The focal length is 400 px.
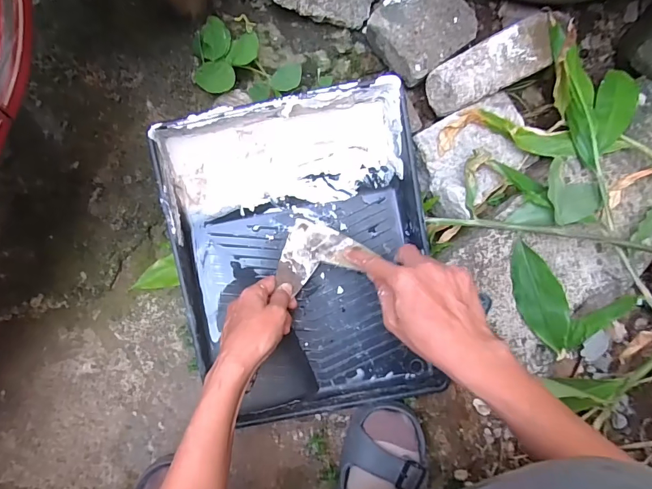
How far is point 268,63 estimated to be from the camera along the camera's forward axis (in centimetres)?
52.8

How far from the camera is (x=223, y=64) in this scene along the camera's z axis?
19.00 inches

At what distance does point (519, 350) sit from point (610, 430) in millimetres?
208

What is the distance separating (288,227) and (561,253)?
0.315 metres

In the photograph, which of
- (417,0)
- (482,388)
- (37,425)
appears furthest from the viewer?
(417,0)

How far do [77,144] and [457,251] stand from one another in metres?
0.470

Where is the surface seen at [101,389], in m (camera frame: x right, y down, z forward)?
(-0.275, 0.176, 0.470)

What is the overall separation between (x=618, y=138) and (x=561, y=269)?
0.540 ft

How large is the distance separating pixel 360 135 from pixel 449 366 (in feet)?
0.978

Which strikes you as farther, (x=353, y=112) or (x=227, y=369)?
(x=353, y=112)

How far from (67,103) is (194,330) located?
32.2 cm

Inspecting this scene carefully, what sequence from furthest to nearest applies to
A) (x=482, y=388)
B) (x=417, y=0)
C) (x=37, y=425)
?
(x=417, y=0) > (x=37, y=425) > (x=482, y=388)

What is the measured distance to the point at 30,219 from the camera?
45.4cm

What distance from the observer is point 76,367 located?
466 mm

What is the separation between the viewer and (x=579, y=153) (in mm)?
497

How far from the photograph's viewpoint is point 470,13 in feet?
1.778

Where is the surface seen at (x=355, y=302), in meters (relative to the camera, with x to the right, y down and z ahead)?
(0.033, 0.070, 0.492)

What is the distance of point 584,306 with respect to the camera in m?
0.504

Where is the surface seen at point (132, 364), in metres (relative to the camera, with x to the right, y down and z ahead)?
(-0.238, 0.148, 0.477)

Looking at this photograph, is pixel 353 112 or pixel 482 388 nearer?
pixel 482 388

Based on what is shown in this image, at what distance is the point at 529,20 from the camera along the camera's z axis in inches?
20.80

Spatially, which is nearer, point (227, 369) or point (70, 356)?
point (227, 369)

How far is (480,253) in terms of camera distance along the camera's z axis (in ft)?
1.538
